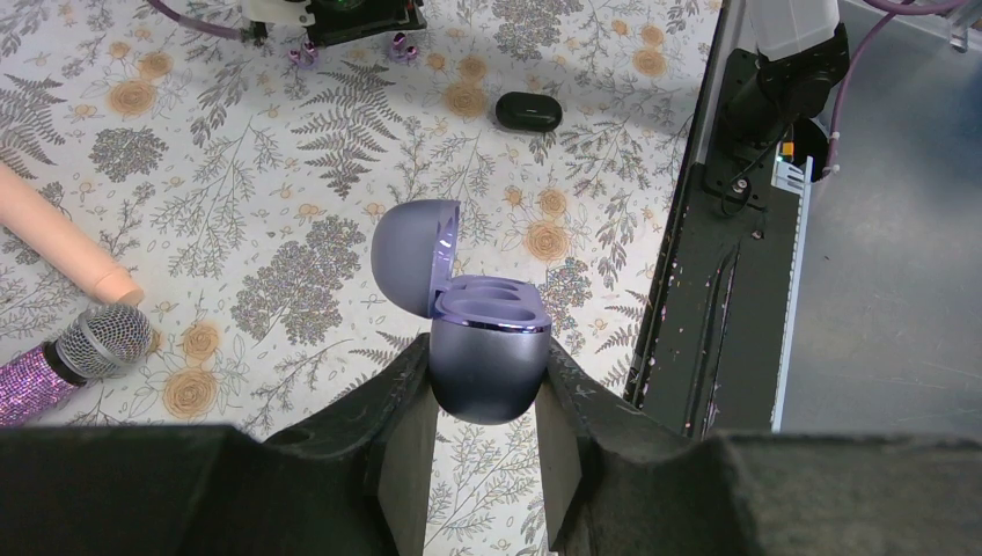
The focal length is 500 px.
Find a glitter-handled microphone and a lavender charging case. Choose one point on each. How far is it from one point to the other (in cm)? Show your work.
Glitter-handled microphone: pixel (103, 342), depth ≈ 34.9 cm
Lavender charging case: pixel (485, 309), depth ≈ 11.3 cm
Offset in the image plane ≈ 27.7 cm
Depth offset = 34.9 - 11.3 = 23.6 cm
Total distance = sqrt(offset in the image plane^2 + depth offset^2) = sqrt(27.7^2 + 23.6^2) = 36.4 cm
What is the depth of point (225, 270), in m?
0.42
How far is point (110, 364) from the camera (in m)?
0.36
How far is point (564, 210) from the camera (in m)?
0.49
